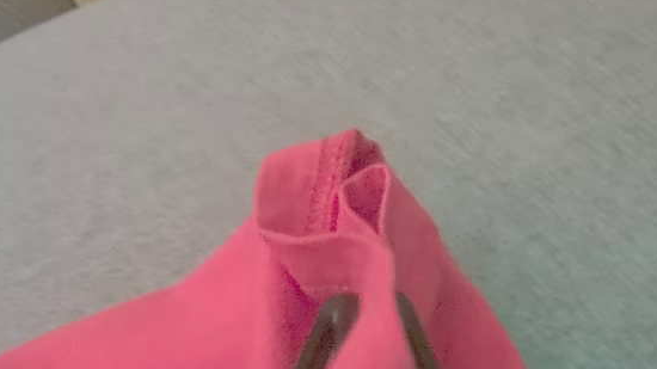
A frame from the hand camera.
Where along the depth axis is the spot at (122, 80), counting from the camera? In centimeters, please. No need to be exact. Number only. 24
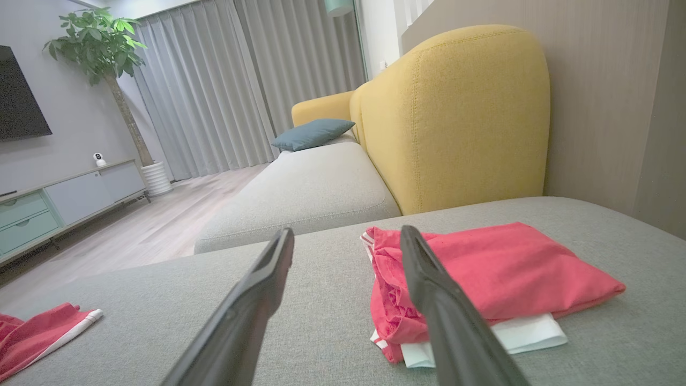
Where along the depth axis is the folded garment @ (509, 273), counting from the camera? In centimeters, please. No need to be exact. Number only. 23
